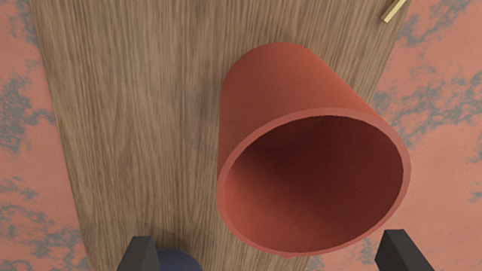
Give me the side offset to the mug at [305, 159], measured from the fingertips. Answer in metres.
0.035 metres right.
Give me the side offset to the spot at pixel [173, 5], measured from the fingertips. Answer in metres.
0.049 metres left.
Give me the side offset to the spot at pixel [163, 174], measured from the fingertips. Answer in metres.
0.072 metres left.
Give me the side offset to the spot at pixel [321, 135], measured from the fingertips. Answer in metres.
0.048 metres right.
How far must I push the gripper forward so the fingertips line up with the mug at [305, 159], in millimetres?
84 millimetres.
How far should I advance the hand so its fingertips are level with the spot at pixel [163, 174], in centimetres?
11.0 centimetres.
